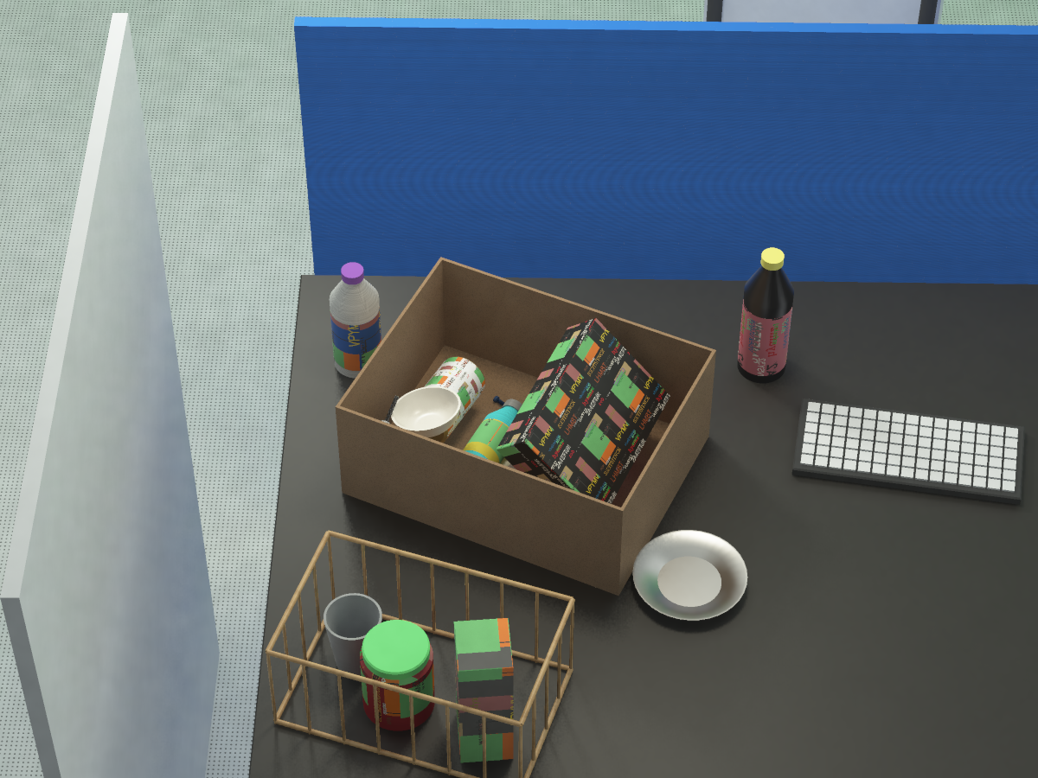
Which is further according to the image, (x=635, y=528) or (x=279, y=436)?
(x=279, y=436)

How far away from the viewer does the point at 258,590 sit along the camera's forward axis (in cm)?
444.8

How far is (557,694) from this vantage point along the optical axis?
3.153 metres

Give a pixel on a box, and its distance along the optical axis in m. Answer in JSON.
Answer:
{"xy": [585, 415], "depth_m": 3.286}

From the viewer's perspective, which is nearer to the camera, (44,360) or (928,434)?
(928,434)

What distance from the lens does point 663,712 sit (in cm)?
315.4

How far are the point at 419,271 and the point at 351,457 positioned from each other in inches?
27.97

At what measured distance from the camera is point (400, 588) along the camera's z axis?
3190 millimetres

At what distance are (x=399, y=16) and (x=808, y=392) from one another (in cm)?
223.3

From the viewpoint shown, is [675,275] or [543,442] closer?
[543,442]

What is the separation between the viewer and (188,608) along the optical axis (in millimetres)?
3965

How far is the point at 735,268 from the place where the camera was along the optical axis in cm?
396.3

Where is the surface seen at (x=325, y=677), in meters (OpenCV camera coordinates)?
(-0.240, 0.359, 3.190)

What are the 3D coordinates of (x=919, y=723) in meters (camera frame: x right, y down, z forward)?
(0.490, 0.411, 3.144)

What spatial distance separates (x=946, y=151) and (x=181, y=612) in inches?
52.69

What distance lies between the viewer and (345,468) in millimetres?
3348

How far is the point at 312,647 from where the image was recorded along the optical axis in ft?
10.537

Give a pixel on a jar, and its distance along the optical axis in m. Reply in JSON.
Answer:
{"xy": [399, 666], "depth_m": 3.053}

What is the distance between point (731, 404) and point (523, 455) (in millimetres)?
390
